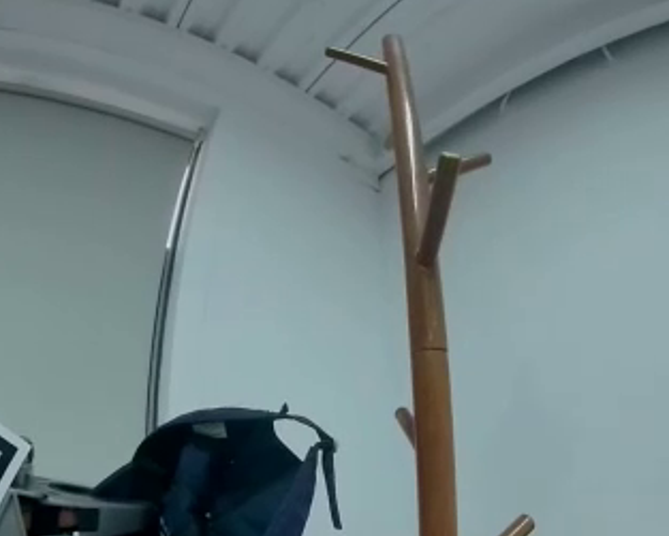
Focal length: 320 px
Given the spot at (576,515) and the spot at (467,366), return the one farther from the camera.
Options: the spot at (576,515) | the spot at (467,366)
the spot at (467,366)
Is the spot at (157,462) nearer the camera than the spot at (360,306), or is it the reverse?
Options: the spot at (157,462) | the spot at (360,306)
the spot at (157,462)
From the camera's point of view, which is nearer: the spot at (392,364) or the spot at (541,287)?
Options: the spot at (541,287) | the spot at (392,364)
the spot at (541,287)
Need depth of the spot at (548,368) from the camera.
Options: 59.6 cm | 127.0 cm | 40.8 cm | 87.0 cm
87.0 cm
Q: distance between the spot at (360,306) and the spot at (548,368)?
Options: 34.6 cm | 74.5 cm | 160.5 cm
74.5 cm
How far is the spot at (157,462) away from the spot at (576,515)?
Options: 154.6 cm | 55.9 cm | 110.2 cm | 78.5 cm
110.2 cm
